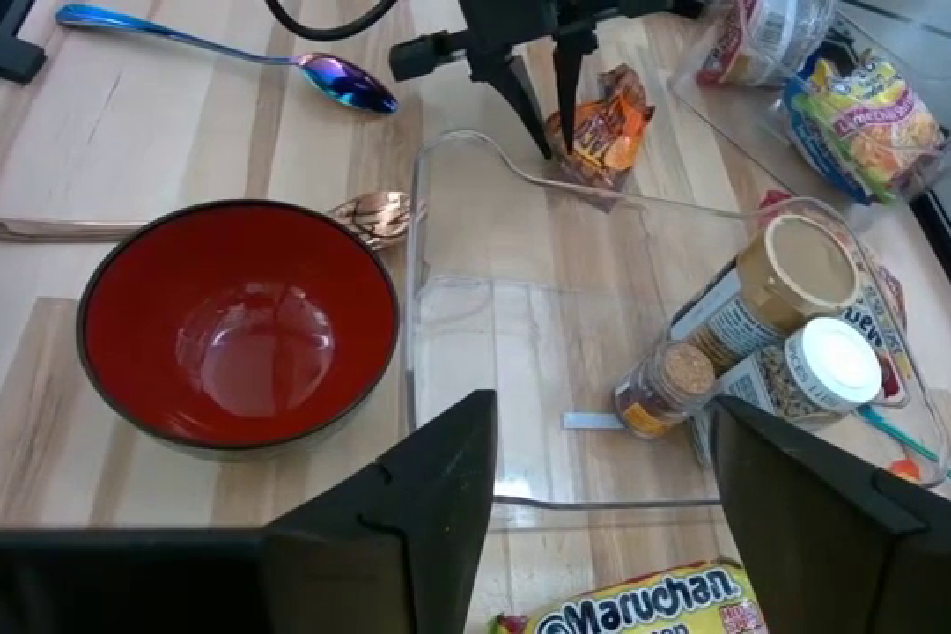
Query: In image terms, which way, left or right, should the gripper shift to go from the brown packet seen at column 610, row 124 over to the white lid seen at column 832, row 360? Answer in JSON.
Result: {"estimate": "right"}
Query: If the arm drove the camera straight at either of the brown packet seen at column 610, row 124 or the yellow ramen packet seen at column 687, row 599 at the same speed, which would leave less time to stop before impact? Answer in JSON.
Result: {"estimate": "the yellow ramen packet"}
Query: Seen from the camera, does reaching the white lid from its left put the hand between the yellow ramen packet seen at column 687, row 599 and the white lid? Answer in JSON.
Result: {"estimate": "yes"}
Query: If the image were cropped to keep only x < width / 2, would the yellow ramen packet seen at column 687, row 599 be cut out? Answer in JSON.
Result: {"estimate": "yes"}
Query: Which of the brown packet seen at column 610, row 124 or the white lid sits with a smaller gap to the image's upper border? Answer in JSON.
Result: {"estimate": "the brown packet"}
